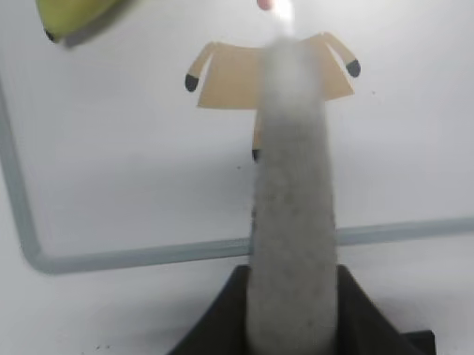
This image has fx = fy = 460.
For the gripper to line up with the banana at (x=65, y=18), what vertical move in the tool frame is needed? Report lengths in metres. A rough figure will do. 0.07 up
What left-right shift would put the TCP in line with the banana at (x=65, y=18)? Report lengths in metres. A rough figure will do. 0.07 to the left
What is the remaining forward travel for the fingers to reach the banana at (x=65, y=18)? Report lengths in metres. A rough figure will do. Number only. 0.07
